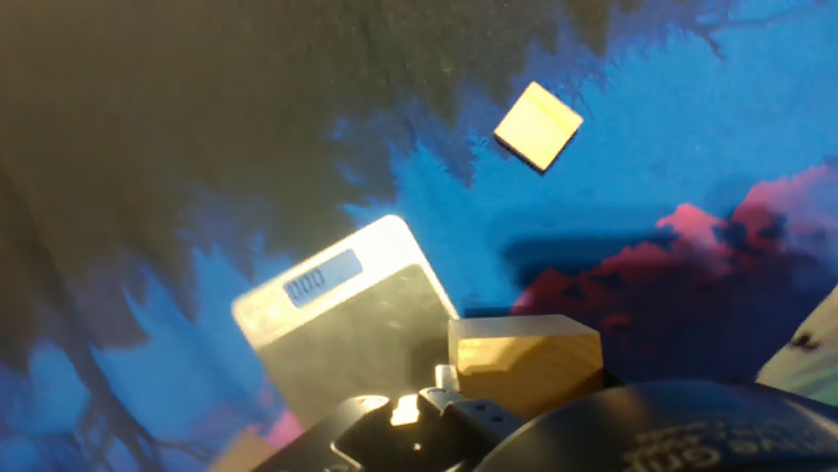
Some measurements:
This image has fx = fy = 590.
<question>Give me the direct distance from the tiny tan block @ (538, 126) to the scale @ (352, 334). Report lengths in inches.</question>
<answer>I'd say 5.6 in.</answer>
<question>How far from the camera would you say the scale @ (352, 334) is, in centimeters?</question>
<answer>The camera is 31.1 cm from the scale @ (352, 334).</answer>
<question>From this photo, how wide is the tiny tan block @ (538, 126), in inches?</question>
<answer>roughly 1.2 in</answer>
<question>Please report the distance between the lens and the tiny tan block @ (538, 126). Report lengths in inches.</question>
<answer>It's 10.9 in away.</answer>
